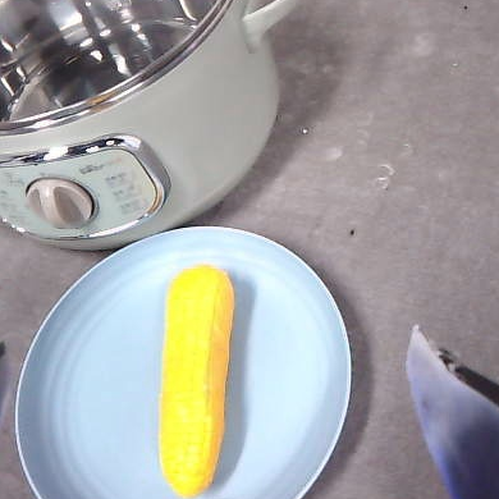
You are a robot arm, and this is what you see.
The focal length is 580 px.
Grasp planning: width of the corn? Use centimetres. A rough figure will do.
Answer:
It measures about 4cm.
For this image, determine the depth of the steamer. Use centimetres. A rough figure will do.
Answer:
The camera is 35cm from the steamer.
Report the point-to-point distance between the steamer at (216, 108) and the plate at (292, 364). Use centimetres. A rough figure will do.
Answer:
roughly 16cm
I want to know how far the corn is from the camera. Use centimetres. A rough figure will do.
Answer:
31cm from the camera.
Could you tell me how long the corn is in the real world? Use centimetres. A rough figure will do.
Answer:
13cm.
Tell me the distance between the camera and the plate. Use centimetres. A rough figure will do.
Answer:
Roughly 34cm.
